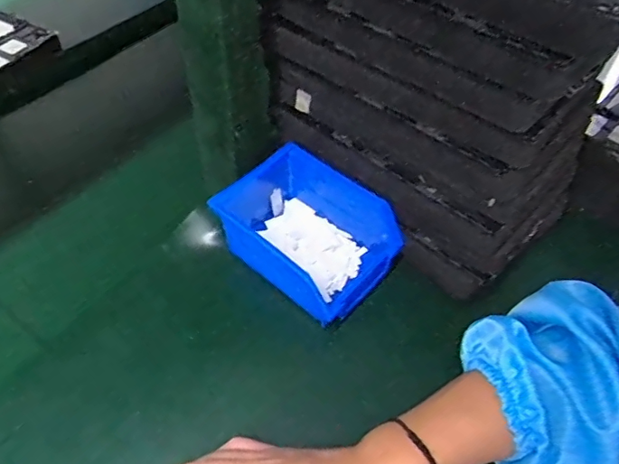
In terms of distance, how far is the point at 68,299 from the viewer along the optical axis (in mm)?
463

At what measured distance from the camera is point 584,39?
0.319 metres

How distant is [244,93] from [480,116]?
0.244 meters

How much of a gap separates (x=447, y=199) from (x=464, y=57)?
0.382 feet

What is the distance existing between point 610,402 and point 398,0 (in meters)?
0.291

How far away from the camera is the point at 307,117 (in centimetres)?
46.3

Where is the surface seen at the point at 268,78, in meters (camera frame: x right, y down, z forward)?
(-0.036, -0.138, 0.465)

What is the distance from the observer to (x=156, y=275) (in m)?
0.479

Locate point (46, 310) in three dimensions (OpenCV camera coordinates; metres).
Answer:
(-0.232, 0.070, 0.456)

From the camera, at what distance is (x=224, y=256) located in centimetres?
48.9

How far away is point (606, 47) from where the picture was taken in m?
0.325

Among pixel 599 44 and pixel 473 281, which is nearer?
pixel 599 44

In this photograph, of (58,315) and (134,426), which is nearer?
(134,426)

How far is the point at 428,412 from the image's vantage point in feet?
1.188

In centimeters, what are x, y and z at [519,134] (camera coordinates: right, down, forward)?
(13.3, -6.2, 32.8)

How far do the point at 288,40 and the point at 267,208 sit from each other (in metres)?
0.168

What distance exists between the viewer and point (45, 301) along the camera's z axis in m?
0.464

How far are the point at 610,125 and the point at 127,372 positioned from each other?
0.514 m

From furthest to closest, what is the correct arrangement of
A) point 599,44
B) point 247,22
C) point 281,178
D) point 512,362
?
point 281,178 → point 247,22 → point 512,362 → point 599,44

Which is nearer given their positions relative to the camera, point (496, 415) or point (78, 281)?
point (496, 415)

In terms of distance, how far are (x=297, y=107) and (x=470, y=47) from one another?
18.7cm

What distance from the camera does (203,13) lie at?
0.466m

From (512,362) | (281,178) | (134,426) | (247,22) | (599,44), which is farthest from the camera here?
(281,178)
